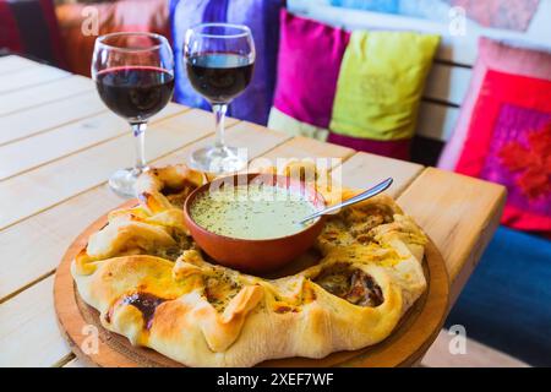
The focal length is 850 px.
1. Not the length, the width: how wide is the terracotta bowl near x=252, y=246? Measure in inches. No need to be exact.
5 in
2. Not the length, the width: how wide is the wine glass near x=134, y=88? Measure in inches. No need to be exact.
3 in
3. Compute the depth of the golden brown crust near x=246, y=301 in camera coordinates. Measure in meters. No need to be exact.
0.70 m
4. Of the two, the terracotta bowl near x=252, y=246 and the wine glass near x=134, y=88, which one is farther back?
the wine glass
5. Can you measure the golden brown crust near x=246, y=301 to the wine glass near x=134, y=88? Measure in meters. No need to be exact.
0.32 m
